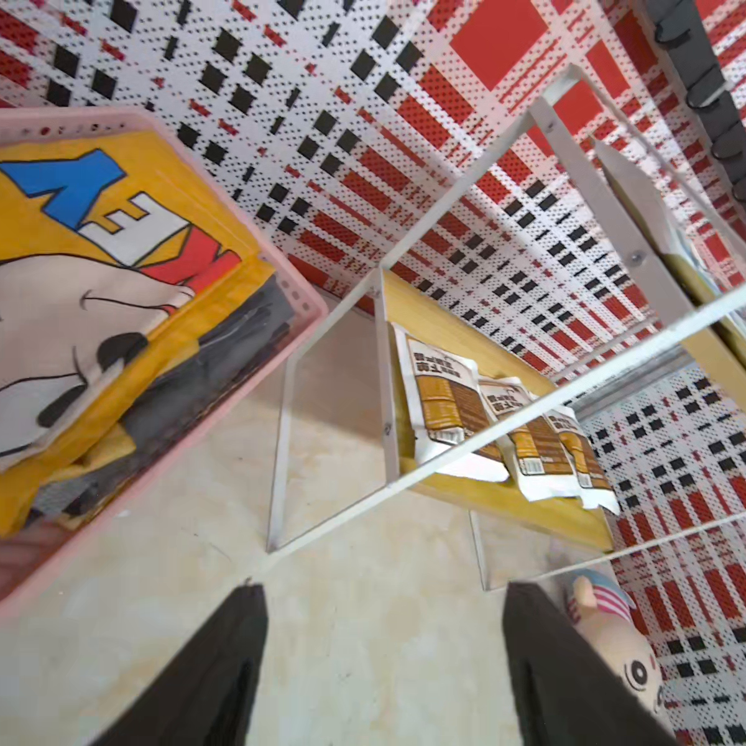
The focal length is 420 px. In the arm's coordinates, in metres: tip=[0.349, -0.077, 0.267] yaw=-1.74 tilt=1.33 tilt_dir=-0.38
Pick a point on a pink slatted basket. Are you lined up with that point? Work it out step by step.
Pink slatted basket: at (296, 303)
Where the gripper would land if it went straight down: (95, 732)
Error right in the picture: about 0.033 m
Error up in the picture: about 0.321 m
Picture right, in the arm's axes = (cos(yaw), sin(yaw)) = (cos(-1.74), sin(-1.74)) = (-0.168, -0.986)
Picture up, in the arm's axes = (-sin(yaw), cos(yaw)) = (0.986, -0.168)
Move = error right * picture right + error up * picture up = 0.033 * (-0.168, -0.986) + 0.321 * (0.986, -0.168) = (0.311, -0.086) m
New position = tip + move = (0.349, -0.077) + (0.311, -0.086) = (0.660, -0.163) m
Distance to move = sqrt(0.311^2 + (-0.086)^2) = 0.323 m
Lined up (within 0.02 m)? 0.323 >= 0.02, so no
